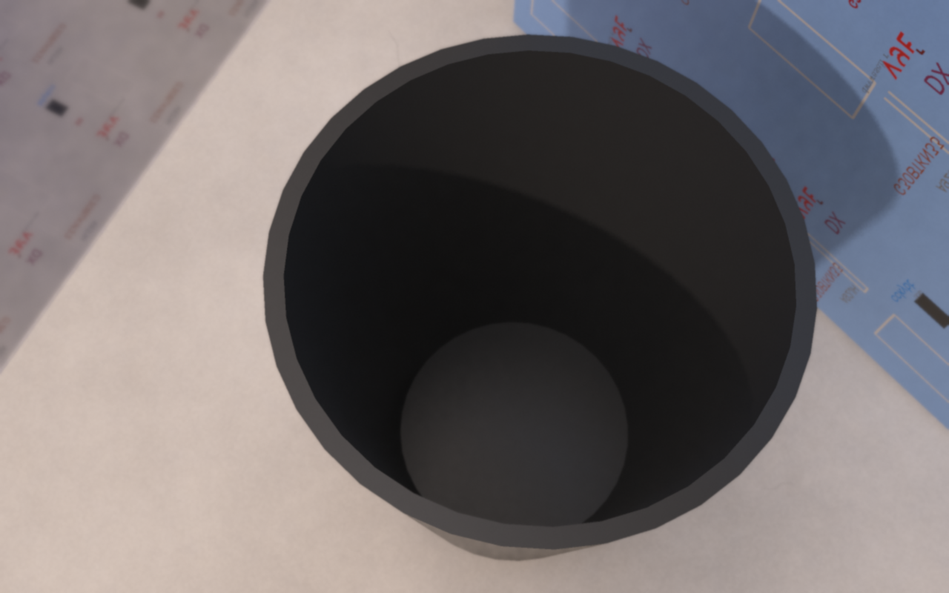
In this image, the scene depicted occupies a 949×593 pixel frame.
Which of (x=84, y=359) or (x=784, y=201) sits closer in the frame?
(x=784, y=201)

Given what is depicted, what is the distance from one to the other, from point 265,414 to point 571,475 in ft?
0.229

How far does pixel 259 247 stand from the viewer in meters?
0.274

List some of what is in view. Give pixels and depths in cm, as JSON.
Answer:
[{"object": "cup", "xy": [539, 293], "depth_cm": 25.0}]

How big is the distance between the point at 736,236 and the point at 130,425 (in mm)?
145

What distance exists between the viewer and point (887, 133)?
0.206 m

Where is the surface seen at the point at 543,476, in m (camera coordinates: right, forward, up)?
(0.015, 0.250, -0.039)

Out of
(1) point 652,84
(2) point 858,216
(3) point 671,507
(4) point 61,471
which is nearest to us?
(3) point 671,507

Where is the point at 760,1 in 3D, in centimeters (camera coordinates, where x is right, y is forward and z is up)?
(5.2, 21.0, 5.4)

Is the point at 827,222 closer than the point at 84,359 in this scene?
Yes

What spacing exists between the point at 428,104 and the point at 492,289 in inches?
2.77

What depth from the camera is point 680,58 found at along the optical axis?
24.4cm

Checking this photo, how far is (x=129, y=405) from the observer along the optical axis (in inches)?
10.22

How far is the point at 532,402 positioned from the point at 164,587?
0.291 feet

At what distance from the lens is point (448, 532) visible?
153 millimetres

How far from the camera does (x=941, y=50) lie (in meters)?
0.182

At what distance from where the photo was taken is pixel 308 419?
159mm

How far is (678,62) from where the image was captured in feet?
0.807
